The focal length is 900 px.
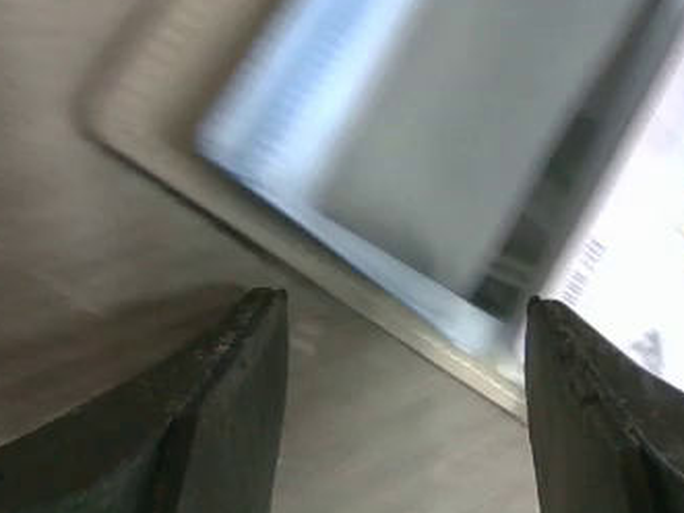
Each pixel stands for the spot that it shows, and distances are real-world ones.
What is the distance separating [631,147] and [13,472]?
0.133 m

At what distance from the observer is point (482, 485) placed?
7.16 inches

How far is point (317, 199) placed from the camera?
0.144 meters

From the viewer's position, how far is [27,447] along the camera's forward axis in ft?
0.288

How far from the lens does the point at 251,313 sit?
13.6 centimetres

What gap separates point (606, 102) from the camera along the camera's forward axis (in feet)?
0.554

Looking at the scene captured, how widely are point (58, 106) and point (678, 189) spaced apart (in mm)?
122

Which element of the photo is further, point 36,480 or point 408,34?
point 408,34

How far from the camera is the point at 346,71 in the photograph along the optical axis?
141 mm

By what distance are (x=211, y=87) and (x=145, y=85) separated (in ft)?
0.035

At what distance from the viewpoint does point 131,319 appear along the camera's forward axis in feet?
0.473

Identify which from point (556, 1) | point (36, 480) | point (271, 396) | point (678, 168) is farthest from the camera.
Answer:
point (678, 168)

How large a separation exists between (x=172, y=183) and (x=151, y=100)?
0.044 feet

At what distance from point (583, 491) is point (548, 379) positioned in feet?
0.080

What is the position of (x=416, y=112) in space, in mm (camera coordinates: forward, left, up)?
(149, -13, 24)

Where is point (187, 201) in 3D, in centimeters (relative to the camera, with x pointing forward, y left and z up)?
(14.5, 2.4, 0.9)

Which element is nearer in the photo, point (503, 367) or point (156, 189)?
point (156, 189)

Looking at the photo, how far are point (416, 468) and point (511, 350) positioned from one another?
2.9cm

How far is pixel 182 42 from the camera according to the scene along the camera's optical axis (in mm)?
141

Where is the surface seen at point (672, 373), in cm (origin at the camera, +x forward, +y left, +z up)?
(18.7, -7.1, -2.5)

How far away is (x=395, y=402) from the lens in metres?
0.169

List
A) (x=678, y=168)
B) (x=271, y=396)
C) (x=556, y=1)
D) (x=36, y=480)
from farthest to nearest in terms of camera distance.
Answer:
(x=678, y=168) → (x=556, y=1) → (x=271, y=396) → (x=36, y=480)
